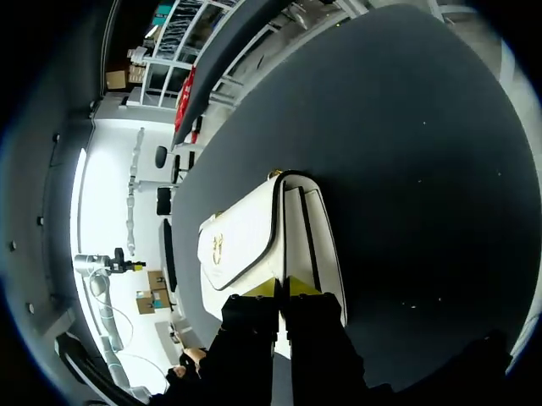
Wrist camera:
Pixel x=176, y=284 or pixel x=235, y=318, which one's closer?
pixel x=235, y=318
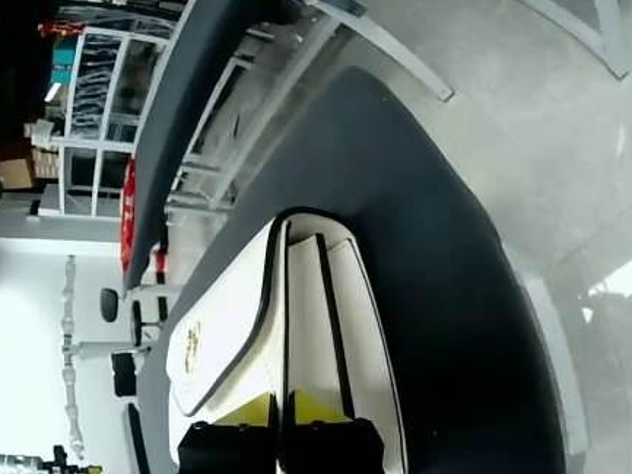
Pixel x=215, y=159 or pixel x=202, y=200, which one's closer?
pixel x=202, y=200
